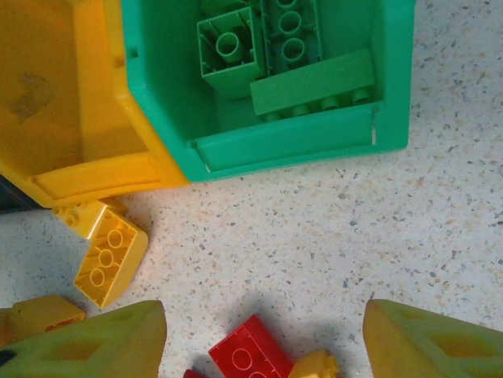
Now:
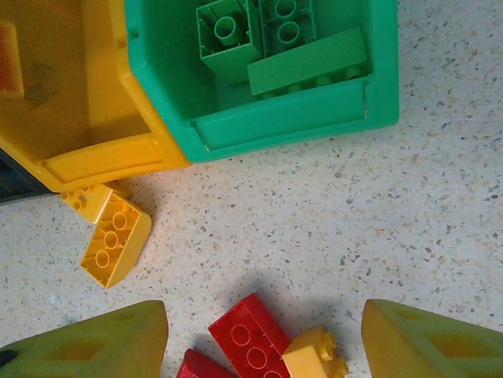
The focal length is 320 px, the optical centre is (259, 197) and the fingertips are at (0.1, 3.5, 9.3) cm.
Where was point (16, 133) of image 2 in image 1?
[4, 147]
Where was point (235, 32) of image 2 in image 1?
[238, 50]
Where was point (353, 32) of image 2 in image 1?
[362, 53]
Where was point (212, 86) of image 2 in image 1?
[213, 102]
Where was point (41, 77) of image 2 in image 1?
[30, 88]
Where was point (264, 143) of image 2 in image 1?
[267, 165]
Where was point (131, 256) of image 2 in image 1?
[127, 274]
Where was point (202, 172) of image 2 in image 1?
[200, 188]
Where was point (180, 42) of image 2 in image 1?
[180, 60]
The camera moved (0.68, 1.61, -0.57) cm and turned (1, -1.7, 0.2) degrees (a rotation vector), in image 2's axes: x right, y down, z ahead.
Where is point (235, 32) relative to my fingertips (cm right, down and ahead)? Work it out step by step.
In image 1: (238, 50)
Lens distortion: small
Without the rotation = (238, 50) rotated by (-1, 1.7, -0.2) degrees = (247, 57)
Parallax in y = 57 − 32 = 25 px
Pixels from centre = 57 − 197 = -140 px
Depth = (focal length × move down − pixels from centre × move ahead) / parallax = (320 × 1.61 − (-140) × (-0.57)) / 25 = (515.2 − 79.8) / 25 = 435.4 / 25 = 17.4 cm
Right of the camera = (x − centre x) × depth / focal length = (235 − 259) × 17.4 / 320 = -1.3 cm
Down from the camera = (y − centre y) × depth / focal length = (32 − 197) × 17.4 / 320 = -9.0 cm
From the fingertips = (right, down, depth) − fingertips = (-1.3, -9.0, 17.4) − (0.1, 3.5, 9.3) = (-1.4, -12.5, 8.1) cm
Between the fingers? no
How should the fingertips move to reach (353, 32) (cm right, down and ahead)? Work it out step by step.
In image 1: (362, 53)
Lens distortion: small
Without the rotation = (362, 53) rotated by (-1, 1.7, -0.2) degrees = (371, 58)
Parallax in y = 58 − 32 = 26 px
Pixels from centre = 58 − 197 = -139 px
Depth = (focal length × move down − pixels from centre × move ahead) / parallax = (320 × 1.61 − (-139) × (-0.57)) / 26 = (515.2 − 79.23) / 26 = 435.97 / 26 = 16.8 cm
Right of the camera ≈ 5.0 cm
Down from the camera ≈ -8.8 cm
From the fingertips = (right, down, depth) − fingertips = (5.0, -8.8, 16.8) − (0.1, 3.5, 9.3) = (4.9, -12.3, 7.5) cm
Between the fingers? no
